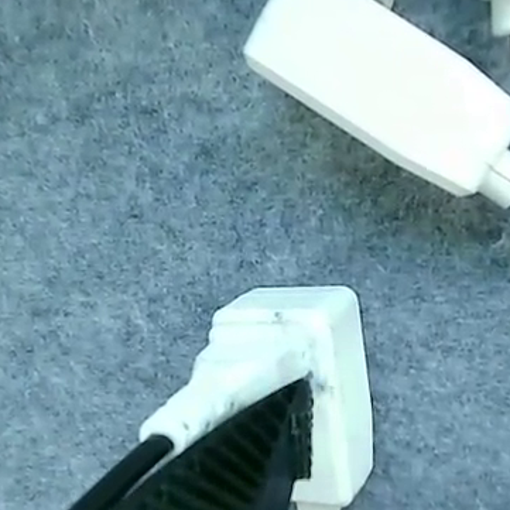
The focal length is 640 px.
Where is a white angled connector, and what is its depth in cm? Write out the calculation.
Pixel: (403, 93)
Edges: (365, 142), (432, 39)
Size in the image = sqrt((432 - 365)^2 + (142 - 39)^2) = 123 px
True size: about 2.0 cm
Depth = focal length * true size / size in the image = 640 * 2.0 / 123 = 10.4 cm
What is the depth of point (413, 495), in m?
0.162
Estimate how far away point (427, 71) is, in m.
0.106
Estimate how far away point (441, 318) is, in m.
0.147
